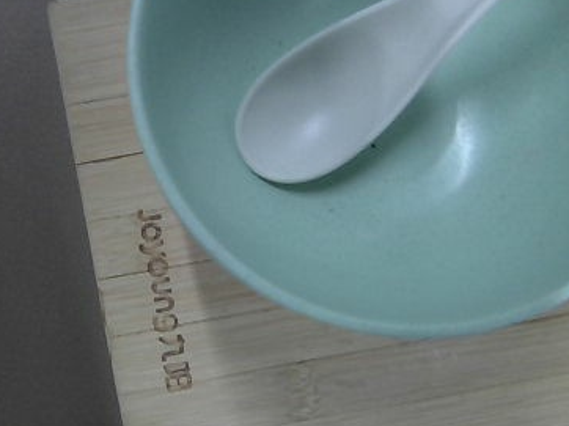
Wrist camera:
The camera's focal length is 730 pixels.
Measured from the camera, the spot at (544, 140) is 21.4 cm away.
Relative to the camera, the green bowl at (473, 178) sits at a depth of 22.4 cm.
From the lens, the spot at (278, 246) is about 20.4 cm away.
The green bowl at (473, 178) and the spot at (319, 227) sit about 4.8 cm from each other.
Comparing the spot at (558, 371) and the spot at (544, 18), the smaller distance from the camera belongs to the spot at (544, 18).
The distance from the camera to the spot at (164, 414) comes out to 27.6 cm.
